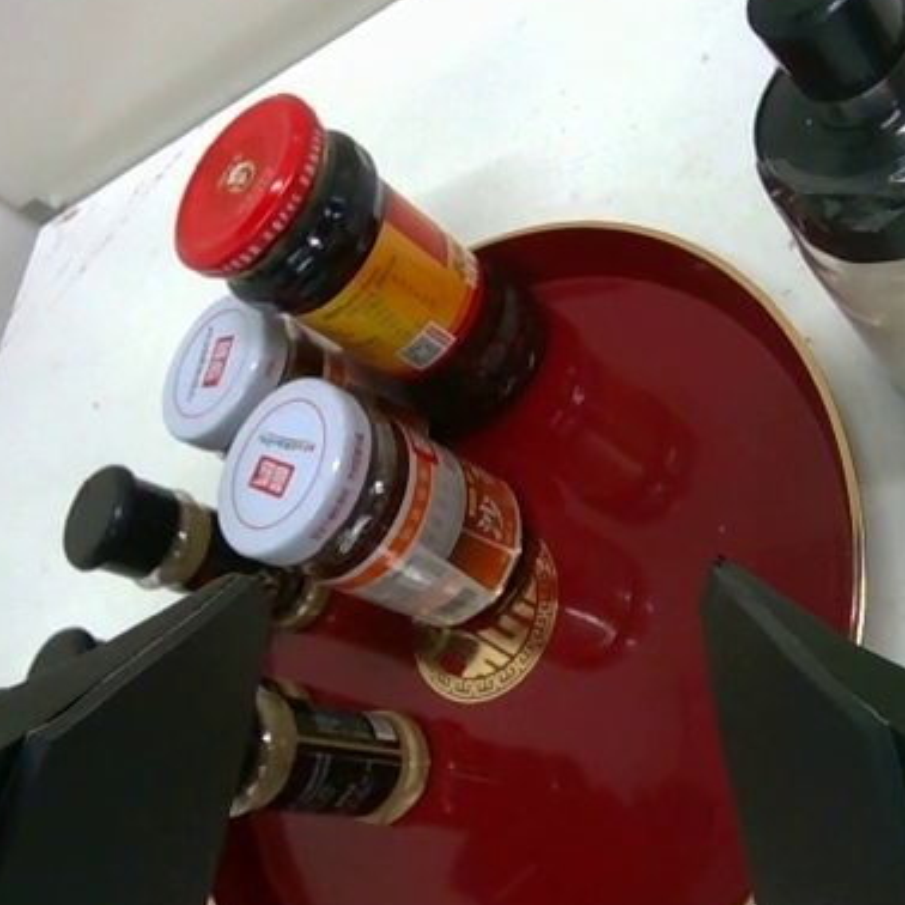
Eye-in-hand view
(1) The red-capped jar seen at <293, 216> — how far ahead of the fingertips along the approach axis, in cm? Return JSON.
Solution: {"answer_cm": 16.6}
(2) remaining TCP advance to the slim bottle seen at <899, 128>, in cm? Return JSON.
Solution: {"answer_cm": 9.1}
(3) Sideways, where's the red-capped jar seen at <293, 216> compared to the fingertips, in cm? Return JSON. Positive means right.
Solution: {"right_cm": -6.1}
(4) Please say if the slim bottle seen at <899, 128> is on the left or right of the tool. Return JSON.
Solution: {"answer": "right"}
